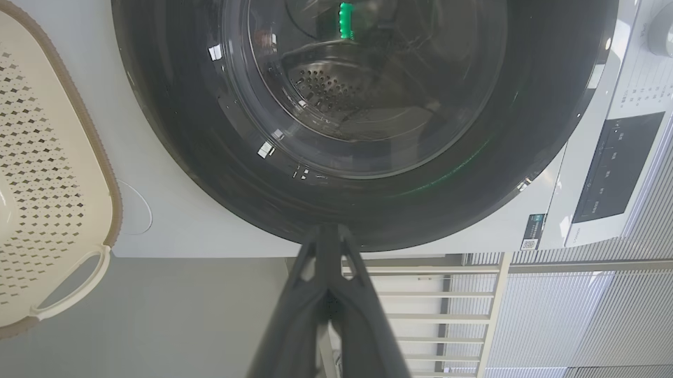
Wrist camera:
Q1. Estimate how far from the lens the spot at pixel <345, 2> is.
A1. 0.338 m

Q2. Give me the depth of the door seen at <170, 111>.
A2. 0.344 m

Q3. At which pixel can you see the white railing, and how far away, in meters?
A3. <436, 320>, 1.569 m

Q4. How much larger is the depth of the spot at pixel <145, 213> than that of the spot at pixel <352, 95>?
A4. 0.105 m

